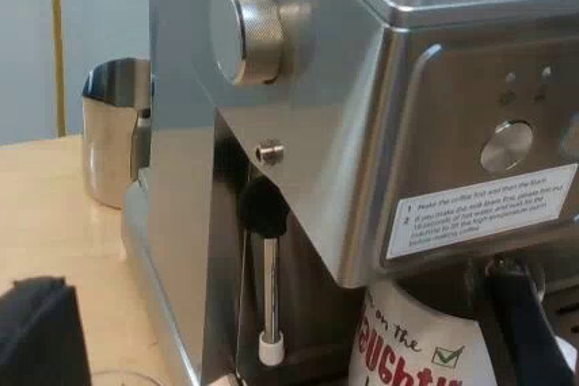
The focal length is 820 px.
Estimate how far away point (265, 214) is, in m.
0.360
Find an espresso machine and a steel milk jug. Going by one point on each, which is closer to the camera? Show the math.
Espresso machine: pixel (449, 72), depth ≈ 22.1 cm
Steel milk jug: pixel (117, 126), depth ≈ 57.6 cm
Comparison: 22.1 < 57.6
Closer: espresso machine
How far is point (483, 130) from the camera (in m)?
0.241
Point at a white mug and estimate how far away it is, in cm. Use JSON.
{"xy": [415, 377], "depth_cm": 38.3}
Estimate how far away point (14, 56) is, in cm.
107.2
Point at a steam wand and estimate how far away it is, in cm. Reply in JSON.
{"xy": [267, 289], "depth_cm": 39.0}
